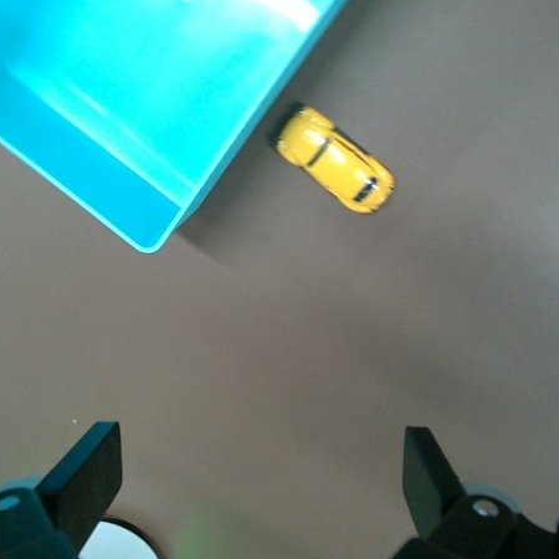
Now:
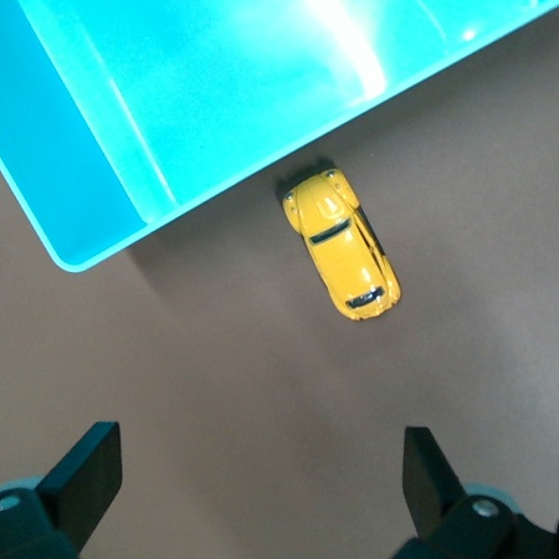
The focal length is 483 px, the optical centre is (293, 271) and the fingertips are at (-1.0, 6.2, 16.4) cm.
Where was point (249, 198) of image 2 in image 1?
[252, 159]
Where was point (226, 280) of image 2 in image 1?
[260, 226]
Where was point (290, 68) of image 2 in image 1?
[240, 49]
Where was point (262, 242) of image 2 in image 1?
[275, 187]
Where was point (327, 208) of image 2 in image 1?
[310, 137]
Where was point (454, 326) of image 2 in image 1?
[448, 187]
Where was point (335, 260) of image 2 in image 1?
[331, 172]
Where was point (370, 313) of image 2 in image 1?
[377, 202]
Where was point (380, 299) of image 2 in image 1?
[378, 187]
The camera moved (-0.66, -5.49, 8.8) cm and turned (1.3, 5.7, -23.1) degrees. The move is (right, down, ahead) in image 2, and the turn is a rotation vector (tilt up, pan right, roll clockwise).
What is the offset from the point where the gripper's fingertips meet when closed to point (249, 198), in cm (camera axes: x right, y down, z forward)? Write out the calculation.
Same point in image 1: (252, 159)
Lens distortion: small
Without the rotation = (252, 159) rotated by (-1.3, -5.7, 23.1) degrees = (250, 153)
Parallax in y = 153 - 198 = -45 px
Pixels from centre = 153 - 271 = -118 px
Depth = (focal length * move down - pixels from centre * move ahead) / parallax = (483 * (-5.49) - (-118) * 8.8) / (-45) = (-2651.67 - (-1038.4)) / (-45) = -1613.27 / (-45) = 35.9 cm
Right of the camera = (x - centre x) * depth / focal length = (249 - 293) * 35.9 / 483 = -3.3 cm
Down from the camera = (y - centre y) * depth / focal length = (198 - 271) * 35.9 / 483 = -5.4 cm
Offset = (right, down, depth) - fingertips = (-3.3, -5.4, 35.9) - (-1.0, 6.2, 16.4) = (-2.3, -11.6, 19.5) cm
Between the fingers? no
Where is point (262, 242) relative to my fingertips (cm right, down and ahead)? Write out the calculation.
Same point in image 1: (275, 187)
Lens distortion: small
Without the rotation = (275, 187) rotated by (-1.3, -5.7, 23.1) degrees = (260, 188)
Parallax in y = 188 - 242 = -54 px
Pixels from centre = 188 - 271 = -83 px
Depth = (focal length * move down - pixels from centre * move ahead) / parallax = (483 * (-5.49) - (-83) * 8.8) / (-54) = (-2651.67 - (-730.4)) / (-54) = -1921.27 / (-54) = 35.6 cm
Right of the camera = (x - centre x) * depth / focal length = (262 - 293) * 35.6 / 483 = -2.3 cm
Down from the camera = (y - centre y) * depth / focal length = (242 - 271) * 35.6 / 483 = -2.1 cm
Offset = (right, down, depth) - fingertips = (-2.3, -2.1, 35.6) - (-1.0, 6.2, 16.4) = (-1.3, -8.3, 19.2) cm
Between the fingers? no
